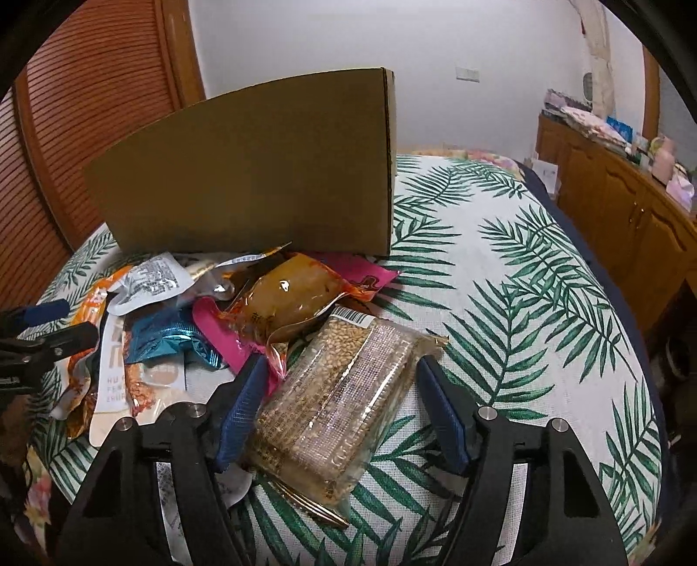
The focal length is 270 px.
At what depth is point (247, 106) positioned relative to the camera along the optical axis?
117 mm

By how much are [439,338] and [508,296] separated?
6.1cm

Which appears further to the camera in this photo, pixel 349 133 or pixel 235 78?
pixel 235 78

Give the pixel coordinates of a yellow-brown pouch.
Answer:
[292, 301]

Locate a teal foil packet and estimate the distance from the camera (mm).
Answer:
(170,340), 124 mm

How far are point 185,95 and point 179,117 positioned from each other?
1206mm

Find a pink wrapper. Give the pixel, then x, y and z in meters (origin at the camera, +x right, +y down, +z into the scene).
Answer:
[370, 279], at (0.018, -0.006, 0.162)

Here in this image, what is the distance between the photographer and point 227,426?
6.8cm

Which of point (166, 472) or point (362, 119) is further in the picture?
point (362, 119)

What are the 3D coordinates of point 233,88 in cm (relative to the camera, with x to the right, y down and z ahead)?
(-82.0, -152.0, 149.2)

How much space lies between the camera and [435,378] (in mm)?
94

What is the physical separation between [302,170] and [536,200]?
0.261m

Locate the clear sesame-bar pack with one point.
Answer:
(336,392)

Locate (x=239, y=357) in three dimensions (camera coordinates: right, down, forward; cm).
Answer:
(-5.2, 3.5, 12.6)

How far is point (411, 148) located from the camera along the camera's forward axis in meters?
1.753

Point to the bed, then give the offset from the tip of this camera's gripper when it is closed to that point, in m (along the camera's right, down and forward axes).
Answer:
[545,270], offset (0.153, -0.050, 0.031)

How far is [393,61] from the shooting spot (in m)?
1.279

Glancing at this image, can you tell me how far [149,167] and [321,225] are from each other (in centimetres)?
14.6

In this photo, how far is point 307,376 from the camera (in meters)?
0.105

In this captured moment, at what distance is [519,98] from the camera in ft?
4.038

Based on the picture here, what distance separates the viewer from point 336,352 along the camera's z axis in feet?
0.362

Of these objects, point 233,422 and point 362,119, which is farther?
point 362,119
